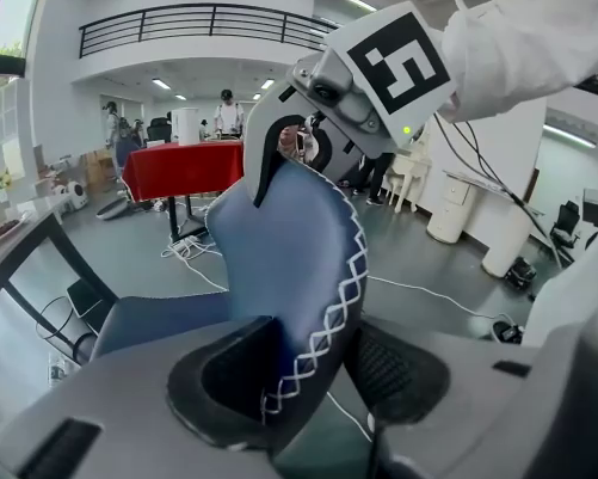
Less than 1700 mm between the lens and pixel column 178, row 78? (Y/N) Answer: N
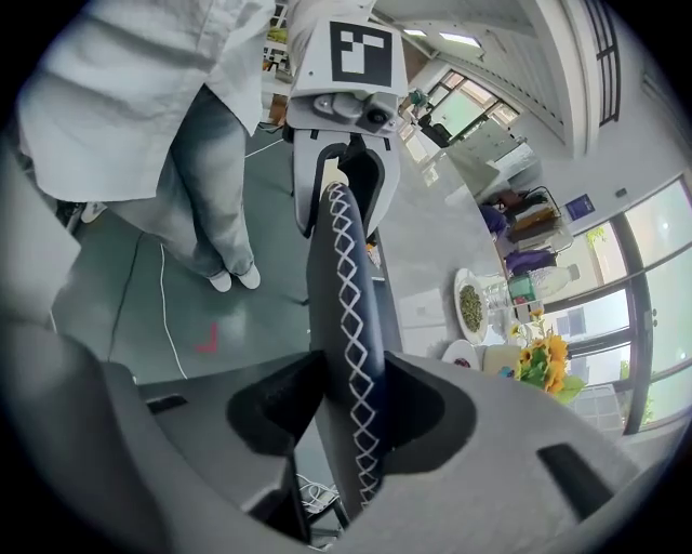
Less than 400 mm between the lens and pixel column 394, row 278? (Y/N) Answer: Y
